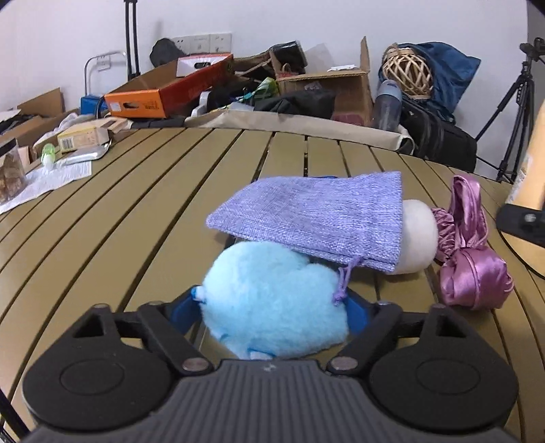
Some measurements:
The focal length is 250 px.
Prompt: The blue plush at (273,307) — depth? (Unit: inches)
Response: 4.5

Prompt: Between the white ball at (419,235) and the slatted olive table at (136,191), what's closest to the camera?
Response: white ball

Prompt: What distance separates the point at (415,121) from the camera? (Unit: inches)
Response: 18.3

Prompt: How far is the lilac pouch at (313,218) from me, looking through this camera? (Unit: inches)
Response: 7.2

